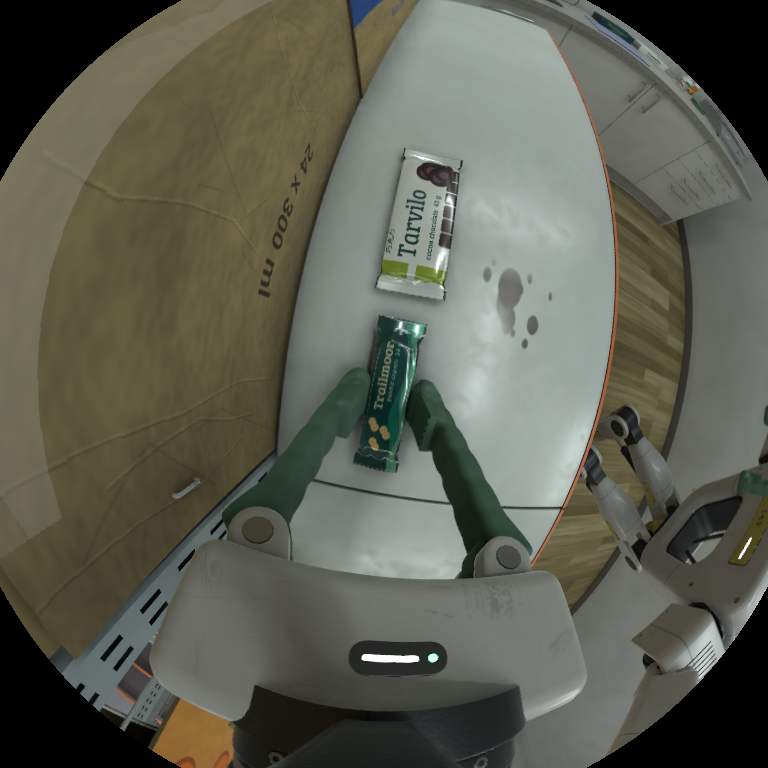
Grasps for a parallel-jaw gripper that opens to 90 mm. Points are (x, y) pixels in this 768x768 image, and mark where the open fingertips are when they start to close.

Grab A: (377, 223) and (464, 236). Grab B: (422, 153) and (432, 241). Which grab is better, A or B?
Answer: A

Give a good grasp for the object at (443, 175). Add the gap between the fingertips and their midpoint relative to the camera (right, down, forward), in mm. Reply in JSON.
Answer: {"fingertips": [[378, 208], [467, 225]], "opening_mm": 68, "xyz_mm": [29, -125, 165]}

